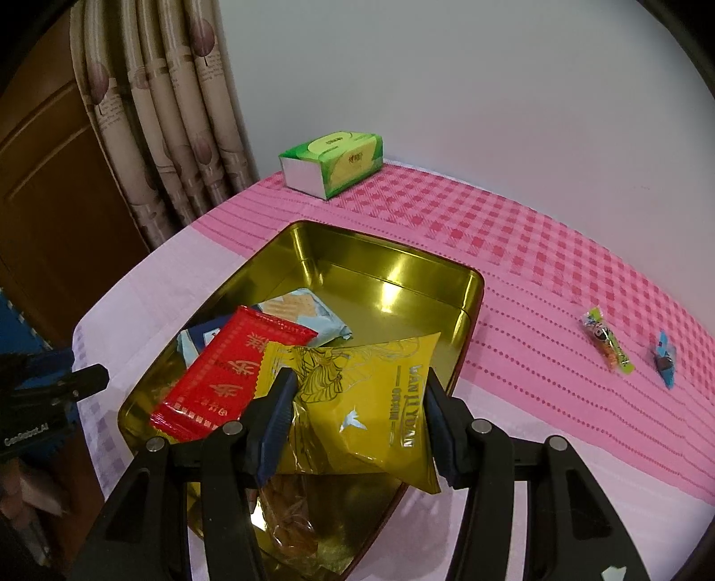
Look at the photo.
The camera sees the yellow snack bag @ (358, 402) at a depth of 99 mm.
The camera sees pixel (475, 153) at a depth of 335 mm.
The camera sees pixel (322, 423) at a depth of 96 mm.
The camera sees pixel (393, 300) at a depth of 235 mm.
The camera sees pixel (485, 444) at a depth of 66 mm.
